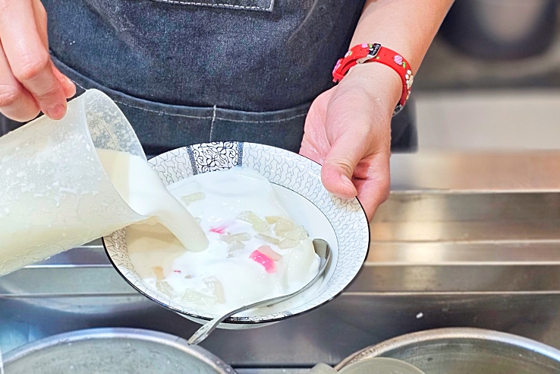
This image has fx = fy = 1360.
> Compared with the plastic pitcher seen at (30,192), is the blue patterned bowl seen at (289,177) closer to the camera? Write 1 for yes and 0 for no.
0
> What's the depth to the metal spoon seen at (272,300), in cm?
Approx. 96.3 cm
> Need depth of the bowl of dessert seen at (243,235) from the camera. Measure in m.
Approx. 1.032 m
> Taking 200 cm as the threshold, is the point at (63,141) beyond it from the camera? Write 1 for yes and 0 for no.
0
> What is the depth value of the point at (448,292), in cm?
Approx. 108.1 cm
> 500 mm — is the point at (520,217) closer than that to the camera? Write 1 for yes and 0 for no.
0
